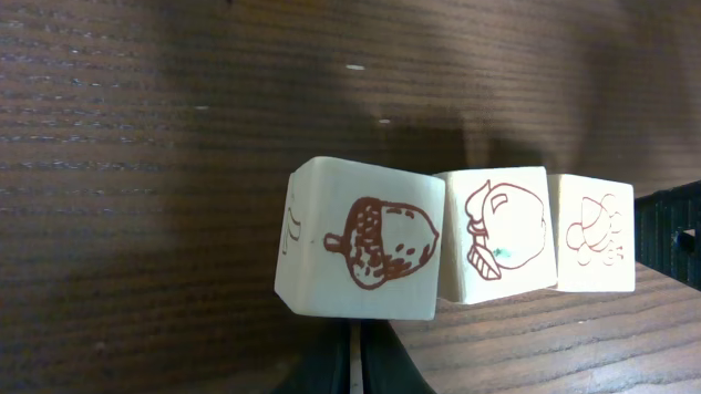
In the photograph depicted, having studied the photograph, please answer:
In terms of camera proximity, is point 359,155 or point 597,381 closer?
point 359,155

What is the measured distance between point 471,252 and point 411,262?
16mm

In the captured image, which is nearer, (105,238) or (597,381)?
(105,238)

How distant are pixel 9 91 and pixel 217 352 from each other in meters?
0.074

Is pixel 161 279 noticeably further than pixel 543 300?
No

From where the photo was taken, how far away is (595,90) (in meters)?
0.145

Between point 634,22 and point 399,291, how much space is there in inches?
6.81

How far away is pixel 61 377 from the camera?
0.076 m

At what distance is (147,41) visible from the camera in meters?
0.087

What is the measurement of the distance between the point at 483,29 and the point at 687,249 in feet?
0.302

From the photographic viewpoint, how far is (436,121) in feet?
0.379

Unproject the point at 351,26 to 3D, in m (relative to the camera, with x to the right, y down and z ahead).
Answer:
(0.000, -0.051, 0.107)

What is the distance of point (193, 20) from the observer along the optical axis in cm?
9.2

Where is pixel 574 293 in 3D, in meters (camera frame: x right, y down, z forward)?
(0.083, 0.036, 0.131)

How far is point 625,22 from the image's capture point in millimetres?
156

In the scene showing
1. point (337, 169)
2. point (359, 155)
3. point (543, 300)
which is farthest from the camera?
point (543, 300)

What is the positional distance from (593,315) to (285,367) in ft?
0.383

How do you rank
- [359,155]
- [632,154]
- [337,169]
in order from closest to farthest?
1. [337,169]
2. [359,155]
3. [632,154]

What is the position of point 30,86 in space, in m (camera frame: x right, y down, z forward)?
(-0.070, -0.024, 0.079)

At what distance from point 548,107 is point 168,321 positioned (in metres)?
0.143

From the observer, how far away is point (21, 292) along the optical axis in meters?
0.075

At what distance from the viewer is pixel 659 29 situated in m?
0.164

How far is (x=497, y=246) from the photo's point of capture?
8.4 cm
